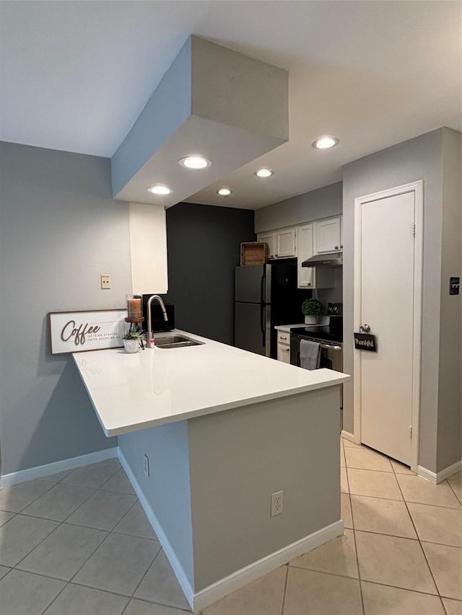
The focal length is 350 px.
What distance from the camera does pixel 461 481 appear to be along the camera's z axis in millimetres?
2373

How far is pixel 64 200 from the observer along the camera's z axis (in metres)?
2.49

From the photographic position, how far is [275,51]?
4.69 feet

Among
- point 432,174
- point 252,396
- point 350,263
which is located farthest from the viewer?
point 350,263

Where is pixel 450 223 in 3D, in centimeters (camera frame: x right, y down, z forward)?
(142, -55, 225)

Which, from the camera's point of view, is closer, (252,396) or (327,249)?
(252,396)

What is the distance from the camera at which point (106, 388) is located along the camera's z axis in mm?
1612

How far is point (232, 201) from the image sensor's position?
417 centimetres

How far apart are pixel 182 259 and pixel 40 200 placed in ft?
6.51

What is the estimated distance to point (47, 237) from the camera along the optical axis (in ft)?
8.00

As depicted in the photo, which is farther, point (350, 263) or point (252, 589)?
point (350, 263)

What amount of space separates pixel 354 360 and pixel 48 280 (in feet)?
8.01

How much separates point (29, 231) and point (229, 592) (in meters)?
2.41

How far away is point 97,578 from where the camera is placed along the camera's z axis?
160cm

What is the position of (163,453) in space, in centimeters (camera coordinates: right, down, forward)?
(-34, 73, 172)

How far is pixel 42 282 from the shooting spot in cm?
243

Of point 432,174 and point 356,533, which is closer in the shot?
point 356,533

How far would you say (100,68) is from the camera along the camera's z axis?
154 centimetres

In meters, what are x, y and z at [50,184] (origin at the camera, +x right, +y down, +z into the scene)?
(-1.27, -0.86, 2.44)

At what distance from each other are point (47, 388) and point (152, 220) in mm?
1495

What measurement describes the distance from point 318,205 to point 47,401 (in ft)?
10.1

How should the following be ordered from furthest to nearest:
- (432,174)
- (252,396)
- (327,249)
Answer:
(327,249), (432,174), (252,396)

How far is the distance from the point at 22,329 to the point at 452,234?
9.75 ft
